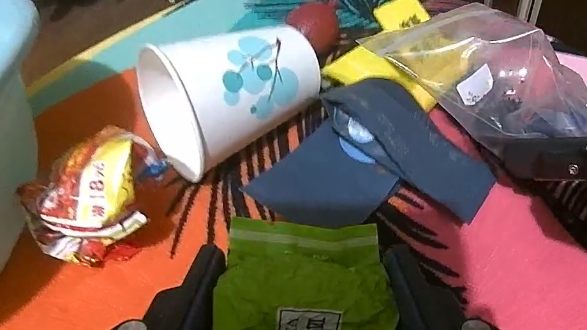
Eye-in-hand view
Q: If x were measured leftward from the right edge, which of the snack wrapper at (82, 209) and the image centre would have the higher x, the centre or the object?
A: the object
Q: Which way should the snack wrapper be pushed to move it toward the nearest side edge of the photo, left or right?
A: left
